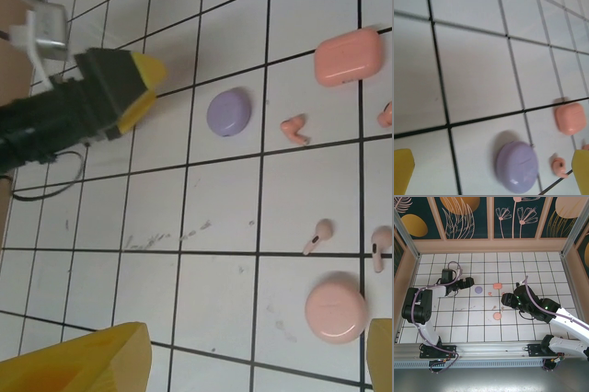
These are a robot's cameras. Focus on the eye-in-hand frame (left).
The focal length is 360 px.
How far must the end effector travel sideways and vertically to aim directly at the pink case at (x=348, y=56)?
Right 8.3 centimetres and up 4.8 centimetres
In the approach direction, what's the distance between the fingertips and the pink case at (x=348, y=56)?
Approximately 27.3 centimetres
